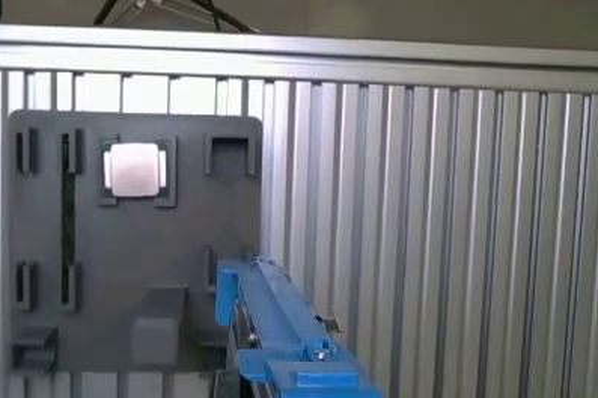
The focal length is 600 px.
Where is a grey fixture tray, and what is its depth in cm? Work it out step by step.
Pixel: (128, 205)
Edge pixels: (8, 240), (258, 240)
Apparent span = 258 − 8 = 250 px
Real span ≈ 20.6 cm
Depth = focal length × real span ÷ apparent span = 600 × 20.6 ÷ 250 = 49.4 cm
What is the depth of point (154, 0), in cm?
118.9
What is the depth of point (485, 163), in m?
0.519
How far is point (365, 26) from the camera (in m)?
1.356
